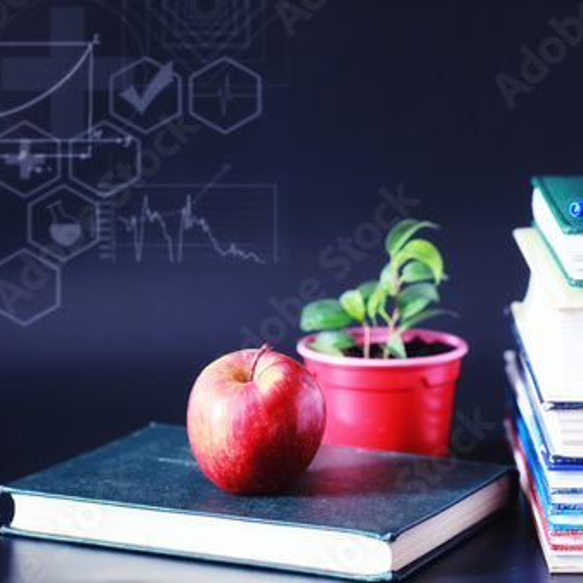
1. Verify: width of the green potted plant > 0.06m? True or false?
true
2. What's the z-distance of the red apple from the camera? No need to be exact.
Depth: 1.1m.
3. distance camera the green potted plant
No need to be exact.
Roughly 1.2m from the viewpoint.
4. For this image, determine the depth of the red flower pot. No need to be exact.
The red flower pot sits about 1.2m away.
